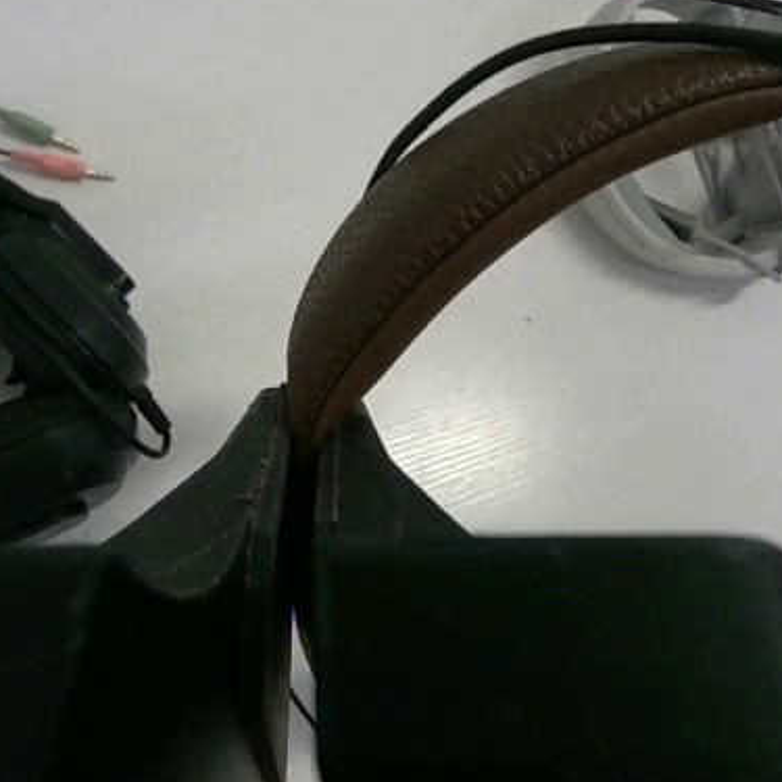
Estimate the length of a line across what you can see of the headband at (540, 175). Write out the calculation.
True size: about 7.0 cm
Edge pixels: (287, 348), (726, 50)
Size in pixels = sqrt((726 - 287)^2 + (348 - 50)^2) = 531 px
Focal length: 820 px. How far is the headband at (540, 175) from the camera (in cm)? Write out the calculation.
Depth = focal length * true size / size in pixels = 820 * 7.0 / 531 = 10.8 cm
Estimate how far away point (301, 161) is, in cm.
42.6
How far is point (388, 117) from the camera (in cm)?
45.0
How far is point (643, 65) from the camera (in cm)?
10.2
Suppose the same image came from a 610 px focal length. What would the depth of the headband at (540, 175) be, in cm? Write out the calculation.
Depth = focal length * true size / size in pixels = 610 * 7.0 / 531 = 8.0 cm
